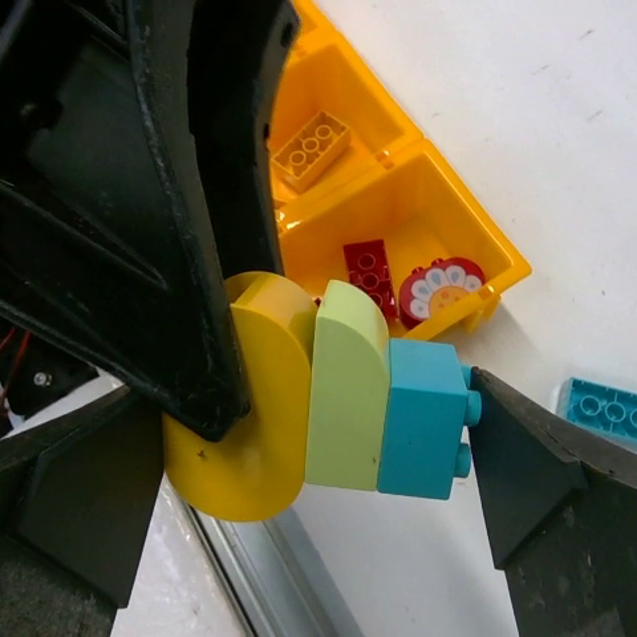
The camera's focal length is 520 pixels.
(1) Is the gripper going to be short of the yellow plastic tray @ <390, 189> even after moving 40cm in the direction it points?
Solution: no
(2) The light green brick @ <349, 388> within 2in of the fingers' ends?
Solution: yes
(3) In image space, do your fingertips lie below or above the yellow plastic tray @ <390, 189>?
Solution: The fingertips appear below the yellow plastic tray @ <390, 189> in the photo.
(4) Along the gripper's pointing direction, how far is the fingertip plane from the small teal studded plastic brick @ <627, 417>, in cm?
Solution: I'd say 9.0cm.
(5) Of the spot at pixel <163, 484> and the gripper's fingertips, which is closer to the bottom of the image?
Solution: The spot at pixel <163, 484> is closer to the bottom edge than the gripper's fingertips.
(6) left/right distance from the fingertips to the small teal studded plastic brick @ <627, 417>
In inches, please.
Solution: Approximately 7.8in right.
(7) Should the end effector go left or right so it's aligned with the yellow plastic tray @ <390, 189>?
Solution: It's right for the yellow plastic tray @ <390, 189>.
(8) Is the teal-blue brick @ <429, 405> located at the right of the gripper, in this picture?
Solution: yes
